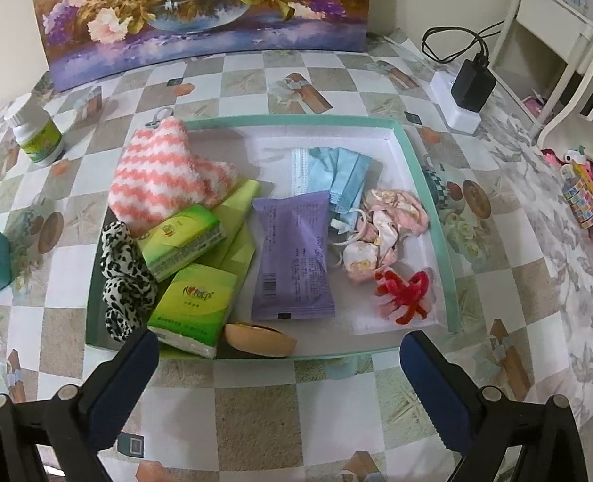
Give a pixel on a red hair clip, and its distance along the optical axis in cm.
column 404, row 293, 20.9 cm

At which pixel can you see a purple packet, and how far away, in cm?
column 296, row 253, 21.7 cm

Is distance camera to the pink zigzag cloth smaller than 10 cm? (Y/N)
N

Of the two, point column 125, row 452 and point column 450, row 24, which is closest to the camera?
point column 125, row 452

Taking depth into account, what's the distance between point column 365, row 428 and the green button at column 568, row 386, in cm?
no green button in this image

How far off is the pink crumpled cloth at column 385, row 225 from whoever took this picture, in cm?
22.9

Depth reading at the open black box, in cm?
no open black box in view

